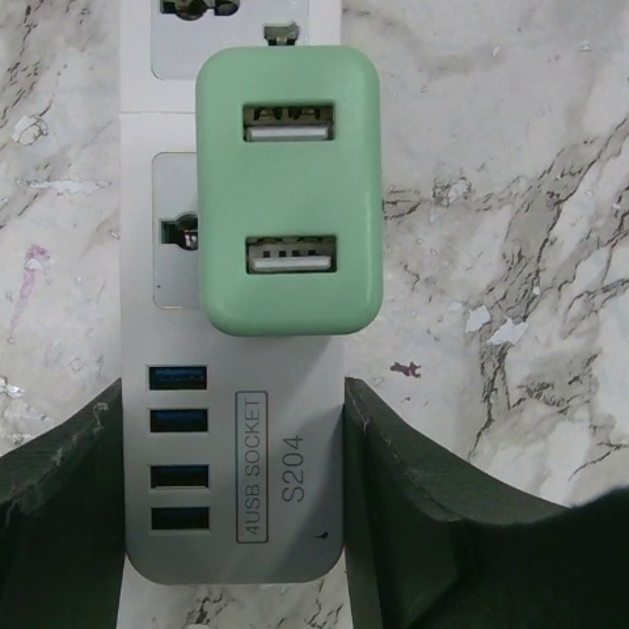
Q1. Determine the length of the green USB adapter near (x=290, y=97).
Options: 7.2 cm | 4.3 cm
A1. 4.3 cm

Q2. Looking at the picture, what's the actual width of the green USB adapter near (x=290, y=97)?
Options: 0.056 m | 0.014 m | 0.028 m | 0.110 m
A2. 0.028 m

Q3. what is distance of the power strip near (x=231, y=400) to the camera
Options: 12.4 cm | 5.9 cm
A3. 12.4 cm

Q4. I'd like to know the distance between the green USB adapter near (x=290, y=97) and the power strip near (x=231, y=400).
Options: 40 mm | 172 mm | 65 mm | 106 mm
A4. 65 mm

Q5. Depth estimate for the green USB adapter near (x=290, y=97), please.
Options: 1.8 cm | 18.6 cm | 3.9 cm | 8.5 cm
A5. 8.5 cm

